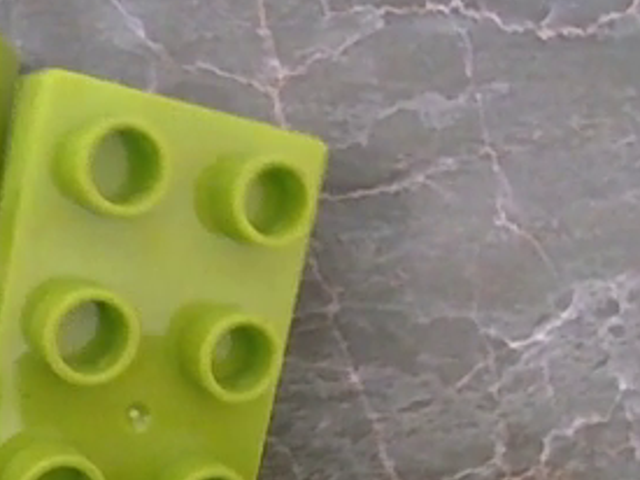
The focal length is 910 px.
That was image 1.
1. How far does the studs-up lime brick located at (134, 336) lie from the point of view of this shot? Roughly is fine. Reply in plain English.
From where the picture was taken, the studs-up lime brick located at (134, 336) is about 9 cm away.
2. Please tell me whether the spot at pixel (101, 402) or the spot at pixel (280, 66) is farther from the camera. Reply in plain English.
Between the spot at pixel (101, 402) and the spot at pixel (280, 66), the more distant from the lens is the spot at pixel (280, 66).
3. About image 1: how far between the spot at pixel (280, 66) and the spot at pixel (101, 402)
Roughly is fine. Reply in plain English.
The spot at pixel (280, 66) and the spot at pixel (101, 402) are 4 cm apart.
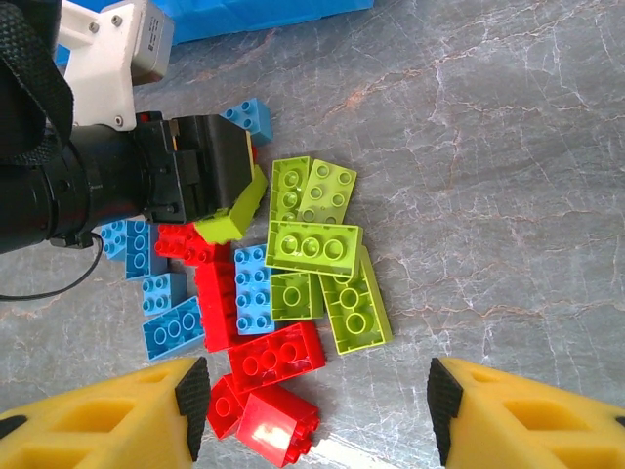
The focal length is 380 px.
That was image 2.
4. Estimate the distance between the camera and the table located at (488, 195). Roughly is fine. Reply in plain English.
The table located at (488, 195) has a depth from the camera of 24 cm.
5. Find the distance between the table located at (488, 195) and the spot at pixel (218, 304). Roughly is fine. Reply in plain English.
The distance separating the table located at (488, 195) and the spot at pixel (218, 304) is roughly 20 cm.
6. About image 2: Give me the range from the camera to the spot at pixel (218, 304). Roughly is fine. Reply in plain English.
The spot at pixel (218, 304) appears at a camera distance of 27 cm.
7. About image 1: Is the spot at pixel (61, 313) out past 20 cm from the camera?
nope
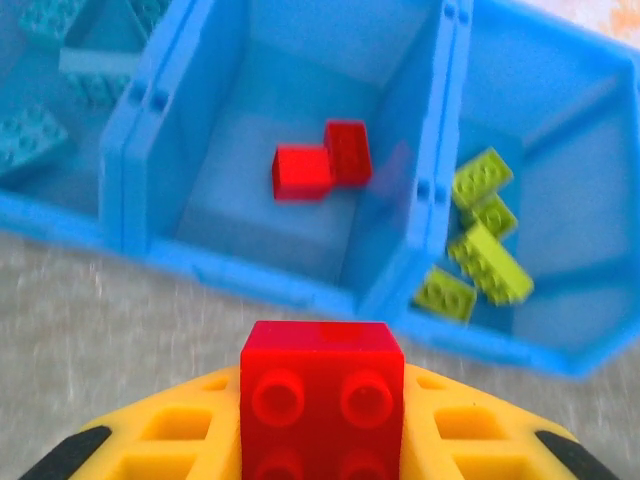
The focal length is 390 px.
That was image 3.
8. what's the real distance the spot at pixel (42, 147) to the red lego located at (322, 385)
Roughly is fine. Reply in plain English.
The spot at pixel (42, 147) and the red lego located at (322, 385) are 28 cm apart.
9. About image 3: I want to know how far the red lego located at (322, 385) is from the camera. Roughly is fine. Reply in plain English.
Measured from the camera, the red lego located at (322, 385) is 7 cm away.
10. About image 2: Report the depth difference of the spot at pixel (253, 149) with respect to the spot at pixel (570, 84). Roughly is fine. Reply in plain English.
The spot at pixel (253, 149) is farther from the camera than the spot at pixel (570, 84) by 9 cm.
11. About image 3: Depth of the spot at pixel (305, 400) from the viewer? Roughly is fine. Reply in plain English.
The camera sees the spot at pixel (305, 400) at a depth of 7 cm.
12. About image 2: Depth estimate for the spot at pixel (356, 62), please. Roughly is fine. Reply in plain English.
The spot at pixel (356, 62) has a depth from the camera of 29 cm.
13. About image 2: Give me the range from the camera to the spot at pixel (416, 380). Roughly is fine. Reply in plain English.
The distance between the lens and the spot at pixel (416, 380) is 24 cm.
